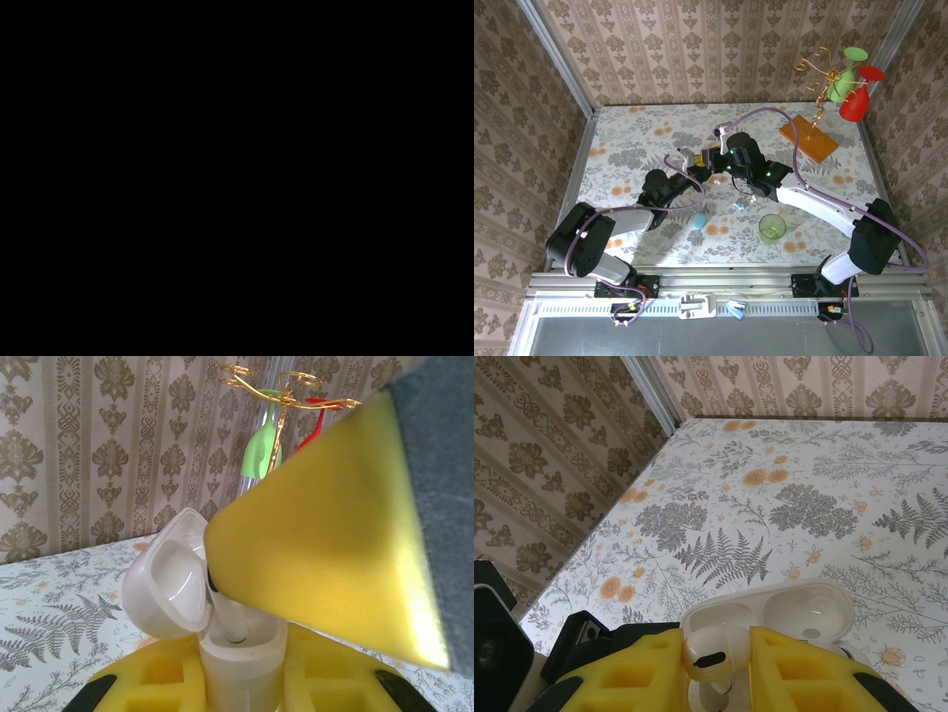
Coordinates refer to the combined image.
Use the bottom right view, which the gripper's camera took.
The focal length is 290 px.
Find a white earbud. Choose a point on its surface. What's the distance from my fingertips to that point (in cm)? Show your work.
Where the fingertips would meet: pixel (716, 643), depth ≈ 9.3 cm
White earbud: pixel (710, 641), depth ≈ 8.5 cm
Ahead = object depth − fingertip depth = 8.5 − 9.3 = -0.8 cm
Right of the fingertips ≈ -0.2 cm
Down from the fingertips ≈ -0.4 cm
Straight-line distance = √(ahead² + right² + down²) = √((-0.8)² + (-0.2)² + (-0.4)²) = 0.9 cm
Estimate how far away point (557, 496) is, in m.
0.600
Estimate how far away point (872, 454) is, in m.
0.430
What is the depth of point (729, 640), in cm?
8.6
